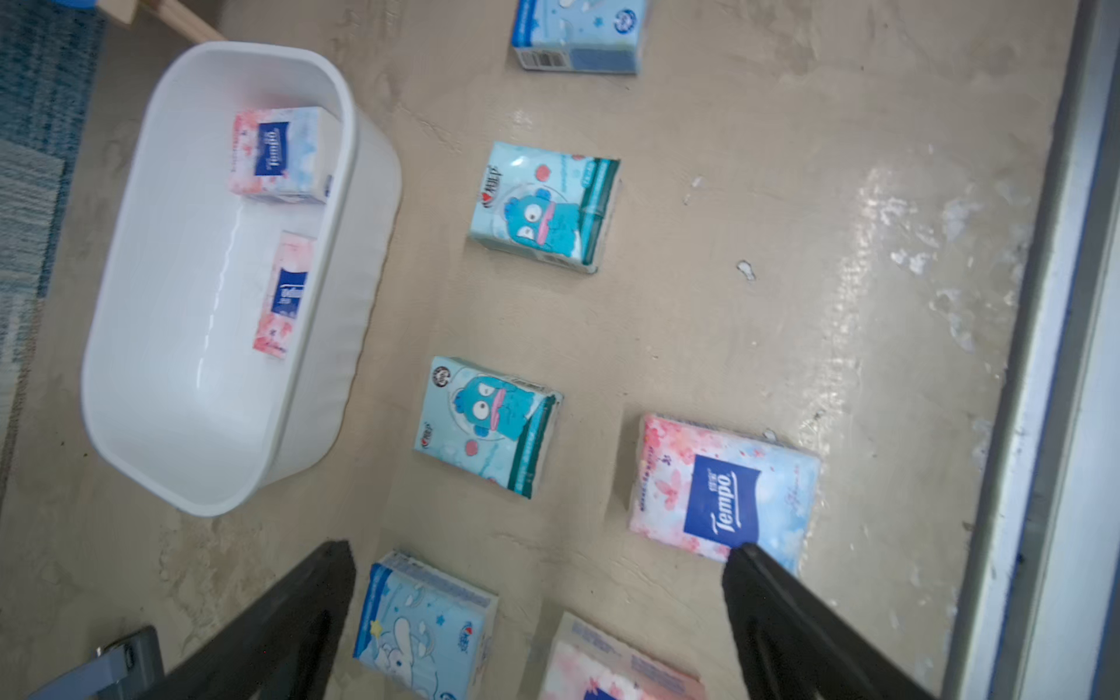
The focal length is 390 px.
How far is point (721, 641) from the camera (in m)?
0.192
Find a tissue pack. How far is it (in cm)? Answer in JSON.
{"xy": [725, 489], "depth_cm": 17.0}
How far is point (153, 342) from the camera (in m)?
0.264
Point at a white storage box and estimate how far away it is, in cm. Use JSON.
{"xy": [207, 416], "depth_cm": 27.9}
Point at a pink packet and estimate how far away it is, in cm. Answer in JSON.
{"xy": [297, 249], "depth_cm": 23.4}
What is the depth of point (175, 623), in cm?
28.4
